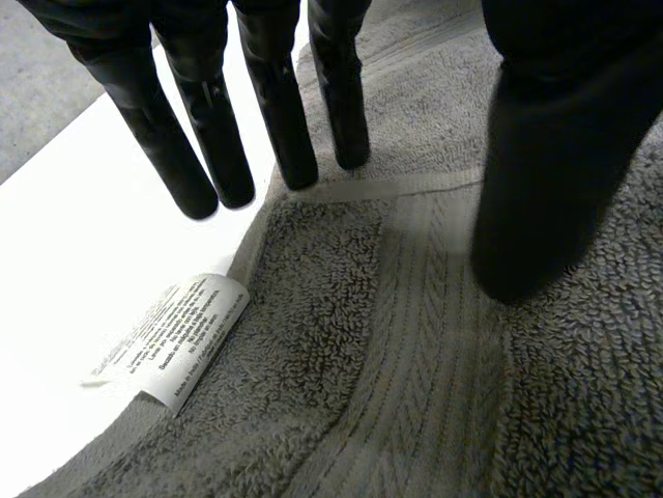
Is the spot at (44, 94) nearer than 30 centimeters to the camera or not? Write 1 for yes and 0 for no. 0
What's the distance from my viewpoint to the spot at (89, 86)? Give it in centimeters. Looking through the camera, the spot at (89, 86) is about 63.4 centimeters away.
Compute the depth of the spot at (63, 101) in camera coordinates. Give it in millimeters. The spot at (63, 101) has a depth from the camera of 604 millimeters.
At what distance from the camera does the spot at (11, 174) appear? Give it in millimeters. The camera sees the spot at (11, 174) at a depth of 554 millimeters.
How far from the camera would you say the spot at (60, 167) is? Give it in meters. The spot at (60, 167) lies at roughly 0.467 meters from the camera.
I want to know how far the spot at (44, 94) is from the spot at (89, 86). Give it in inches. The distance separating the spot at (44, 94) and the spot at (89, 86) is roughly 2.8 inches.
